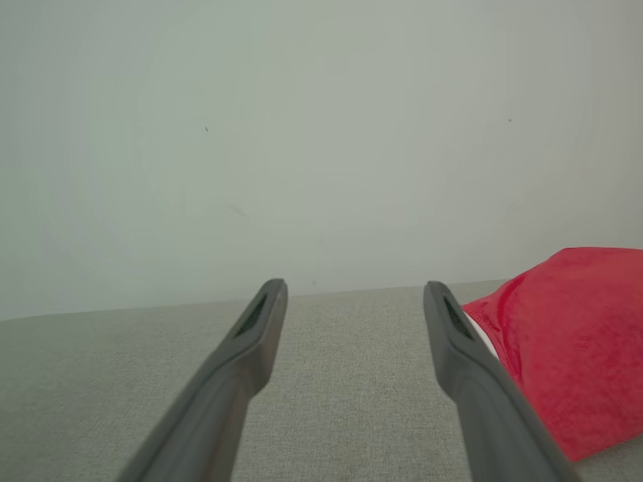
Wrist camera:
**Let me know the depth of the point at (431, 70). Give it in centimeters.**
about 62.5 cm

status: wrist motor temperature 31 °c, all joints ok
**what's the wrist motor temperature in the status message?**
the wrist motor temperature is 31 °c.

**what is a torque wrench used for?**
it's used to tighten bolts or nuts to a specific torque.

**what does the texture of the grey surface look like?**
it has a fine, speckled texture like woven fabric or felt.

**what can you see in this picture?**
there's a pale wall, a grey surface, a red piece of cloth-like material with a bit of white at its edge, and two dark gripper fingers.

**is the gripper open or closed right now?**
it's open, with a clear gap between the two fingers.

**Range to the point at (631, 340), in centimeters?**
about 21.0 cm

